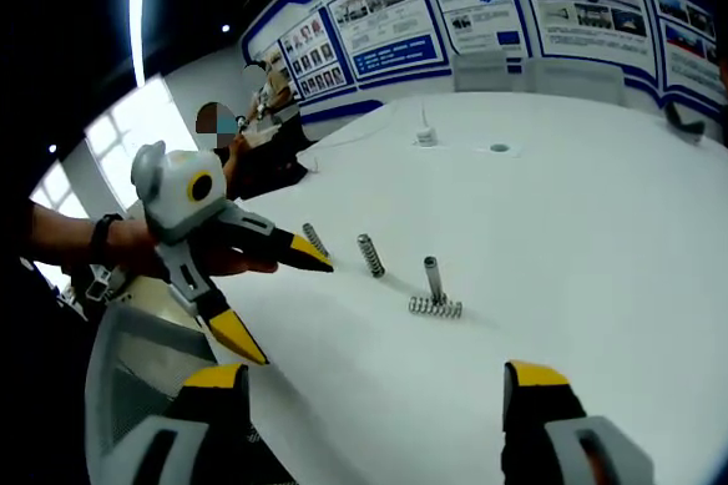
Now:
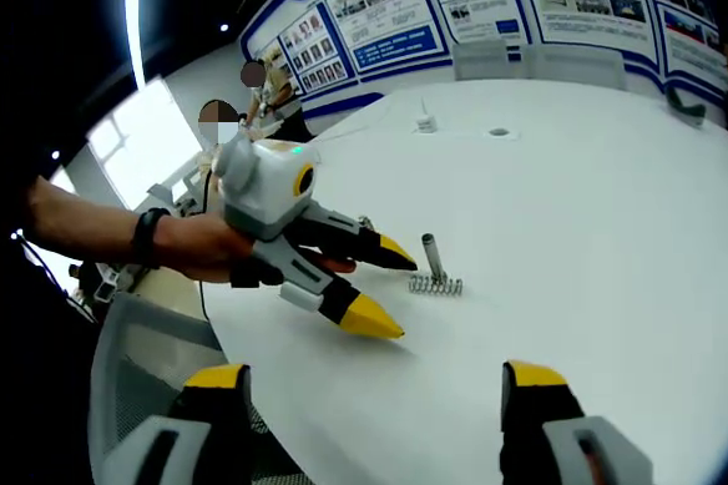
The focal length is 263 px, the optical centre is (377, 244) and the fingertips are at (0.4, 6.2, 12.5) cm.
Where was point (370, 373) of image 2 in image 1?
[367, 385]
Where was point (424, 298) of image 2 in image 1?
[423, 319]
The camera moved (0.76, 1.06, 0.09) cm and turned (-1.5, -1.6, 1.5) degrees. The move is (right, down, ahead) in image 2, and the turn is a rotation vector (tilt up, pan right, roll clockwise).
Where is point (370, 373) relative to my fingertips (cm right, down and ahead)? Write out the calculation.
Match in image 1: (367, 385)
Lens distortion: too large to triangulate
Depth ~ 21.0 cm
Right of the camera ~ -0.6 cm
Down from the camera ~ 11.3 cm
From the fingertips = (right, down, depth) - fingertips = (-0.6, 11.3, 21.0) - (0.4, 6.2, 12.5) = (-1.0, 5.1, 8.5) cm
Between the fingers? no
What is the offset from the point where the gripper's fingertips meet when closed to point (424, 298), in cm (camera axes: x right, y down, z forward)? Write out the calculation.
Match in image 1: (423, 319)
Lens distortion: too large to triangulate
Depth ~ 25.0 cm
Right of the camera ~ 4.6 cm
Down from the camera ~ 5.3 cm
From the fingertips = (right, down, depth) - fingertips = (4.6, 5.3, 25.0) - (0.4, 6.2, 12.5) = (4.2, -0.9, 12.5) cm
Between the fingers? no
